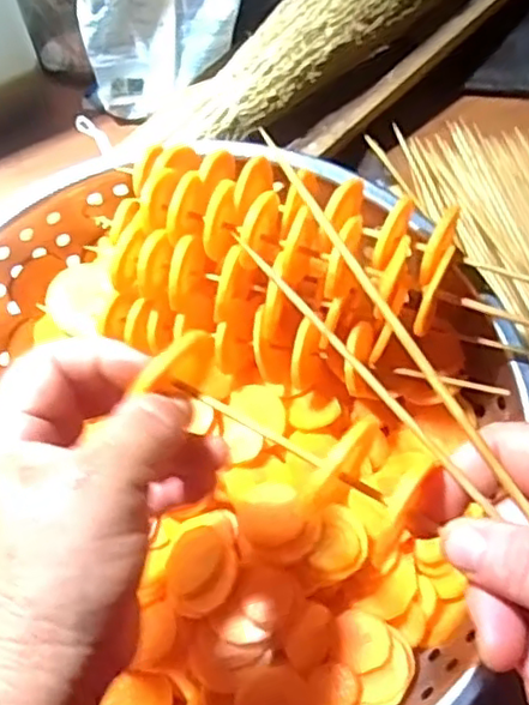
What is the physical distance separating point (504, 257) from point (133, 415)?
1.091 feet

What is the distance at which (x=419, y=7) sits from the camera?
0.477m

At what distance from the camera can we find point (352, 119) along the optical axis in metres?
0.485

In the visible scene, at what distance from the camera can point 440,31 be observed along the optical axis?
1.642 feet

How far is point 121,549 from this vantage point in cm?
21.5

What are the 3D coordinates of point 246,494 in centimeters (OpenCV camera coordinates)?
(-1.0, 7.7, 38.3)

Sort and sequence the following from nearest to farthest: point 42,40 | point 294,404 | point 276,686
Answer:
1. point 276,686
2. point 294,404
3. point 42,40

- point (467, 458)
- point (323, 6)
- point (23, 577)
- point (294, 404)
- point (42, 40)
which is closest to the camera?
point (23, 577)

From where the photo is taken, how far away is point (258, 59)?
0.450m

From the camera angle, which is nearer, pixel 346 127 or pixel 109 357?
pixel 109 357

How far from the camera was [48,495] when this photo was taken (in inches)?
8.55

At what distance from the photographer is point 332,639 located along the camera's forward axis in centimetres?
34.6

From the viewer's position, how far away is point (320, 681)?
33.9 centimetres

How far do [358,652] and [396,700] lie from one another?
28 millimetres

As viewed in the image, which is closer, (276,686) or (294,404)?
(276,686)

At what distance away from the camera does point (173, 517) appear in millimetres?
390

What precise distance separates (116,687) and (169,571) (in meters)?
0.062

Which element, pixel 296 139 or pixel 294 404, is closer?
pixel 294 404

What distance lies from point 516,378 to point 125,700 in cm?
25.5

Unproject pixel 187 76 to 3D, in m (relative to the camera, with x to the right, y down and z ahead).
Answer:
(-0.051, -0.182, 0.486)

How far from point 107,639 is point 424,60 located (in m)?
0.430

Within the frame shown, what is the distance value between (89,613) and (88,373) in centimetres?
8.8

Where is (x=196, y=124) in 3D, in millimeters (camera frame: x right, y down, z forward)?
(-42, -137, 442)
